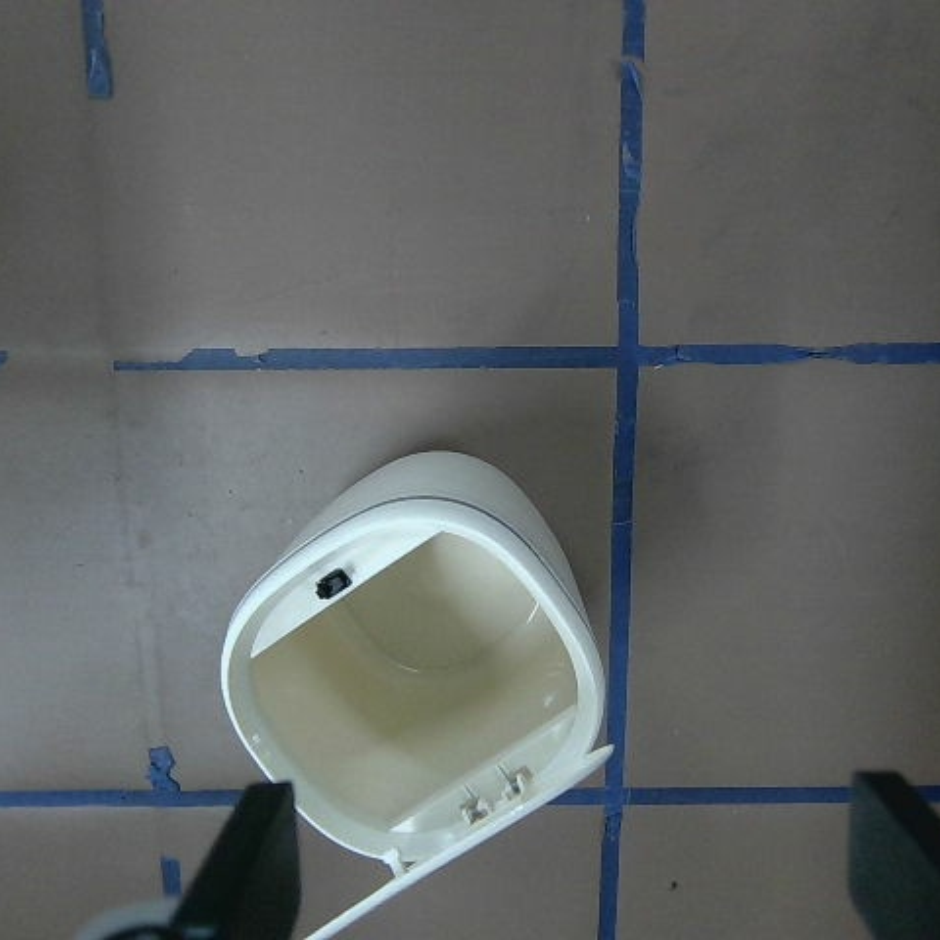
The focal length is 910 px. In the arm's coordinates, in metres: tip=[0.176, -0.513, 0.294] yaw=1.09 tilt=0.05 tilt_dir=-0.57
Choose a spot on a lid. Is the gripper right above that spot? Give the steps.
Lid: pixel (527, 792)
Where the gripper would land: (536, 558)
Error right in the picture ≈ -0.004 m
Error up in the picture ≈ -0.090 m
Picture right, in the arm's axes = (cos(yaw), sin(yaw)) = (cos(1.09), sin(1.09)) = (0.462, 0.887)
Picture up, in the arm's axes = (-sin(yaw), cos(yaw)) = (-0.887, 0.462)
Move = error right * picture right + error up * picture up = -0.004 * (0.462, 0.887) + (-0.090) * (-0.887, 0.462) = (0.078, -0.045) m
Target = tip + move = (0.176, -0.513) + (0.078, -0.045) = (0.254, -0.558) m
Distance to move = sqrt(0.078^2 + (-0.045)^2) = 0.090 m
Lined up (within 0.02 m)? 0.090 >= 0.02, so no
